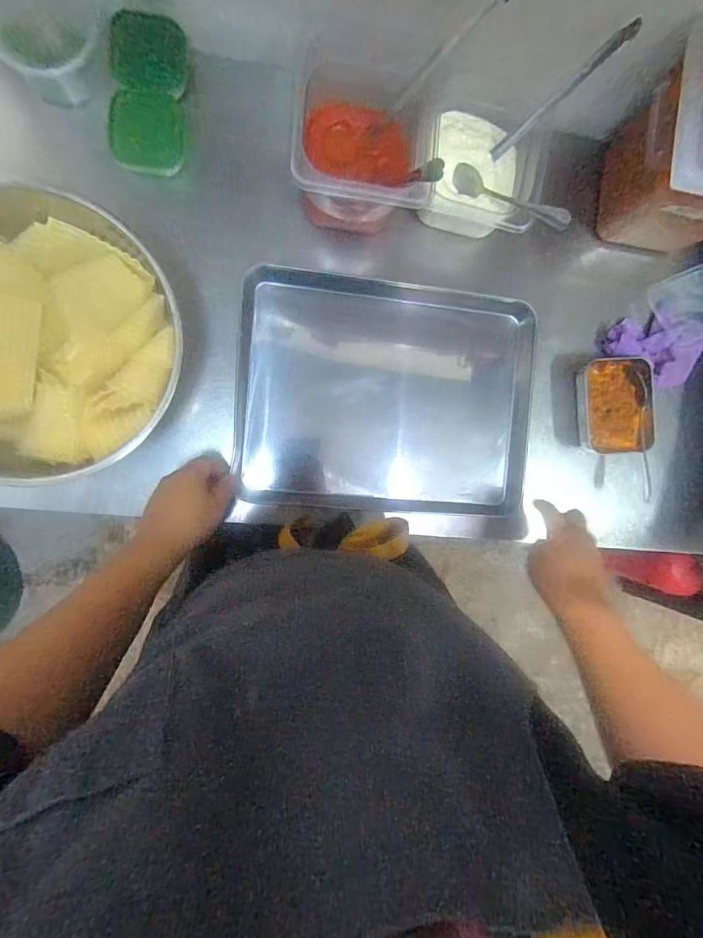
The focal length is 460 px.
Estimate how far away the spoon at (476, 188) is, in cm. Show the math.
Opposite edges: (452, 173), (568, 228)
Actual size parallel to the image plane ≈ 16.0 cm
Size in the image = √((568 − 452)² + (228 − 173)²) = 128 px
Depth = focal length × actual size ÷ size in the image = 460 × 16.0 ÷ 128 = 57.5 cm
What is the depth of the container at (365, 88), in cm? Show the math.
Opposite edges: (369, 30), (369, 234)
Actual size parallel to the image plane ≈ 24.8 cm
Size in the image = 234 − 30 = 204 px
Depth = focal length × actual size ÷ size in the image = 460 × 24.8 ÷ 204 = 55.9 cm
